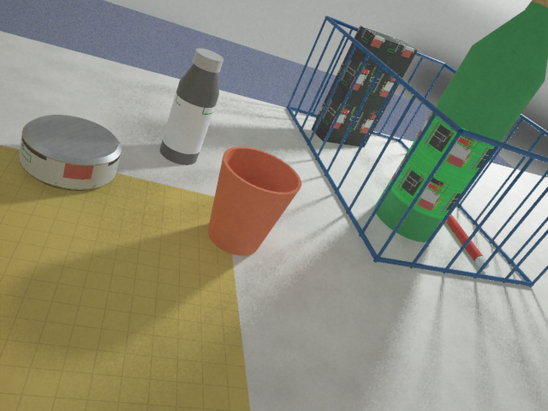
Query: nearer the camera? the bottle at <192, 109> or the marker at <462, 238>
Result: The bottle is the nearer one.
Query: Give me the direct distance from the bottle at <192, 109> to the cup at <248, 203>.
Result: Approximately 6.2 inches.
Query: How far is point <230, 209> from me, looking through this camera?
Result: 15.5 inches, roughly.
Query: How much larger is the depth of point <470, 253> than that of point <220, 187>?
Result: by 8.5 inches
Query: Range to the cup at <248, 203>?
Result: About 15.1 inches.
Query: Which is farther out, the can at <69, 152> or point <65, 57>?
Result: Point <65, 57> is deeper.
